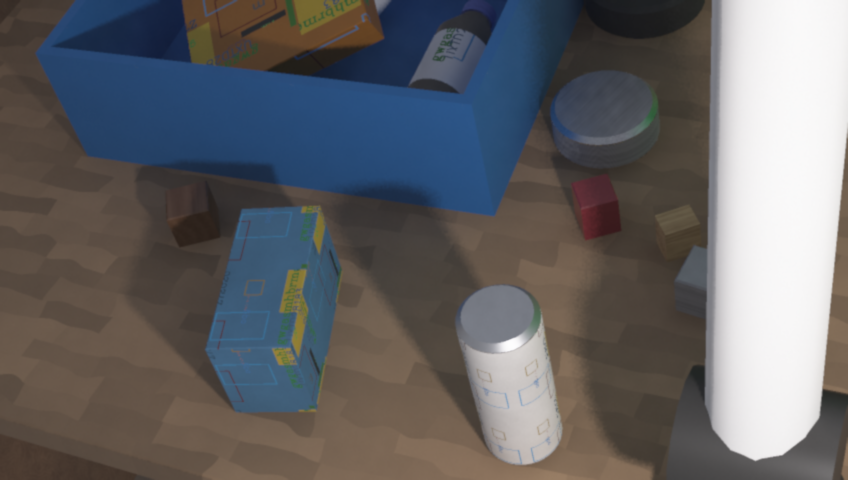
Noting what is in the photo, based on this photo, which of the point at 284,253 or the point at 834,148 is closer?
the point at 834,148

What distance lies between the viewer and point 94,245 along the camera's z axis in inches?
44.22

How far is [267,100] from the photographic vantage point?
1.053m

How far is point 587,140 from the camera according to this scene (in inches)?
41.55

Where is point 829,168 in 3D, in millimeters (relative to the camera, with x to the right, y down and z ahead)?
(185, -33, 622)

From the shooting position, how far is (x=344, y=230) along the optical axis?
1084 millimetres

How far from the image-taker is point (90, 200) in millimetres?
1160

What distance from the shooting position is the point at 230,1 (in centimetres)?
115.9

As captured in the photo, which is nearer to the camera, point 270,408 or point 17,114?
point 270,408

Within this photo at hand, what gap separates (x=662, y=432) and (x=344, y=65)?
476 millimetres

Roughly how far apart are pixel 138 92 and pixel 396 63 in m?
0.233

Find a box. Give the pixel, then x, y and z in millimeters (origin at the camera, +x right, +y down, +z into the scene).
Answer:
(276, 310), at (-102, 49, 937)

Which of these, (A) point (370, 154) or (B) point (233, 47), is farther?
(B) point (233, 47)

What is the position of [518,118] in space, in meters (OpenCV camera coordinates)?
(0.075, -0.097, 1.085)

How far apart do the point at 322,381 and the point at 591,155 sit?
0.905ft

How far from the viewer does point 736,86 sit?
600 mm

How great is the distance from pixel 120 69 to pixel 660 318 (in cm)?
46.9

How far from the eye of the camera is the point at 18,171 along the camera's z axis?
47.32 inches
